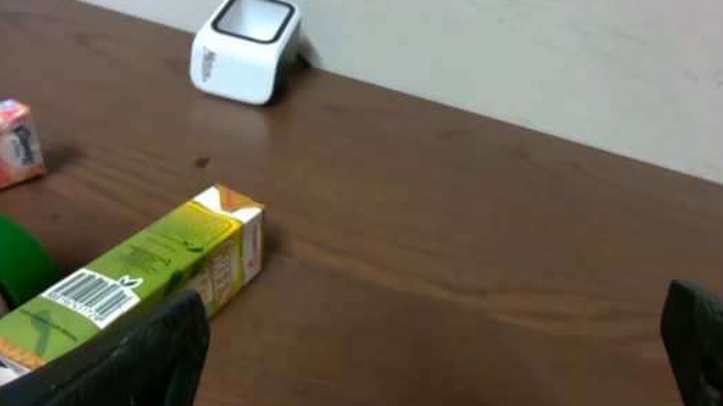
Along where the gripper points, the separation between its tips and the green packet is 118 millimeters.
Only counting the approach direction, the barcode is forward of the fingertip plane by 81 millimeters.
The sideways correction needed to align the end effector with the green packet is 118 millimeters left.
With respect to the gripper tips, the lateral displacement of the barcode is 148 millimeters left.
